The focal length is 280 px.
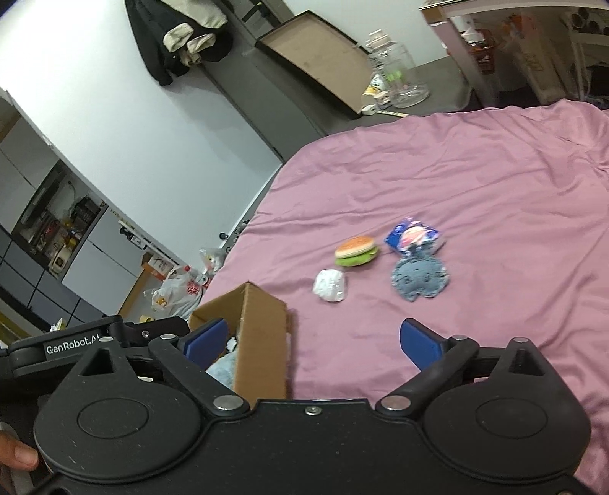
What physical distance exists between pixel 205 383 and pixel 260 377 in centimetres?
27.9

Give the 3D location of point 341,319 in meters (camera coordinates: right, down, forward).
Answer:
(0.049, 0.095, 0.365)

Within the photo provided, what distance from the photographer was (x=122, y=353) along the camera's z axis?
70 mm

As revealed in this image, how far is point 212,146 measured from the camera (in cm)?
154.1

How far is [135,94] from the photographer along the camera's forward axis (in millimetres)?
1173

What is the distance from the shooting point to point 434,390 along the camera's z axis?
0.06 metres

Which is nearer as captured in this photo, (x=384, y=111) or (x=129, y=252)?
(x=384, y=111)

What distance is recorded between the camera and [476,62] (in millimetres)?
479

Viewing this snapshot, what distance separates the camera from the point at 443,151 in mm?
433

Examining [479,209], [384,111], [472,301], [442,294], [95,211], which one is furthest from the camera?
[95,211]

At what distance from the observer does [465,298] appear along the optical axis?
274 mm

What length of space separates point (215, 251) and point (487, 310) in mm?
1409

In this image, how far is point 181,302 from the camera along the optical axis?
1.49 m

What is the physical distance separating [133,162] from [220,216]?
0.60m

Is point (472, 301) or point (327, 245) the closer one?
point (472, 301)

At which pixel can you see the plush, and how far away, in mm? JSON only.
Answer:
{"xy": [224, 368], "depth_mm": 344}

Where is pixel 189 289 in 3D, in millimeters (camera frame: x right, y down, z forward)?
(-658, 235, 1534)

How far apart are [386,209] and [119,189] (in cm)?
134.9

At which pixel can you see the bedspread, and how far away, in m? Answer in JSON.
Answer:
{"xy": [476, 191], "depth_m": 0.345}
